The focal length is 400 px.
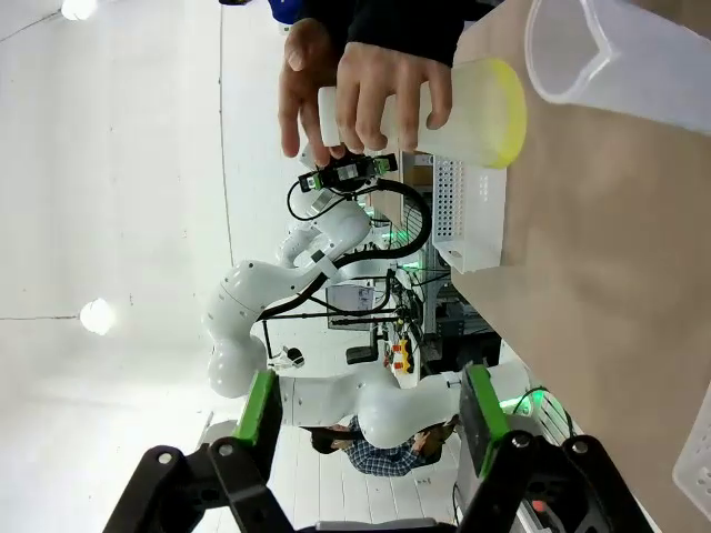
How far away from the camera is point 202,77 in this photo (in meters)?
3.454

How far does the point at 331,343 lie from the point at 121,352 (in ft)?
8.130

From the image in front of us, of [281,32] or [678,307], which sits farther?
[281,32]

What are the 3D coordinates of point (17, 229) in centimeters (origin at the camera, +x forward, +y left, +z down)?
(337.8, 385.1, -51.1)

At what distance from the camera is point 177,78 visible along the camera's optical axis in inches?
133.83

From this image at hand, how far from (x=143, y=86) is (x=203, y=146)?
93.3cm

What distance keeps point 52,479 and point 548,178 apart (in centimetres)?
379.1

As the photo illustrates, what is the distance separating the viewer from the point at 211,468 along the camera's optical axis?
9.1 centimetres

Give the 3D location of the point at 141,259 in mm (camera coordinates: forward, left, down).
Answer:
(3876, 2299, -161)

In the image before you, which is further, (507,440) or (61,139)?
(61,139)

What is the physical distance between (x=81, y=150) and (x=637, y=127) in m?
4.558

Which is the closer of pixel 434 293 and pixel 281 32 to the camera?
pixel 434 293

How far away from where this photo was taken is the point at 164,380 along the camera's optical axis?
371.0 centimetres

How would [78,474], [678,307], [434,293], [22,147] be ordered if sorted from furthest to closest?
[22,147]
[78,474]
[434,293]
[678,307]

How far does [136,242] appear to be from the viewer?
381.0 cm

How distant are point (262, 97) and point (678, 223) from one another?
3.961 m

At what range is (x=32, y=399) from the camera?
313.4 centimetres

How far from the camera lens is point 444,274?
74.37 inches

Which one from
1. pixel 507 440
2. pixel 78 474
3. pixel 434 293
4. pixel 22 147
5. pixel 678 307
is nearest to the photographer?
pixel 507 440

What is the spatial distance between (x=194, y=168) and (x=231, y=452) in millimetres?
4115

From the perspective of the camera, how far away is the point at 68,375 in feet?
11.702

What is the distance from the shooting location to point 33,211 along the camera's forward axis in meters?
3.401

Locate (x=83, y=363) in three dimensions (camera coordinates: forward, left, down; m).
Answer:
(3.794, 3.130, 1.021)
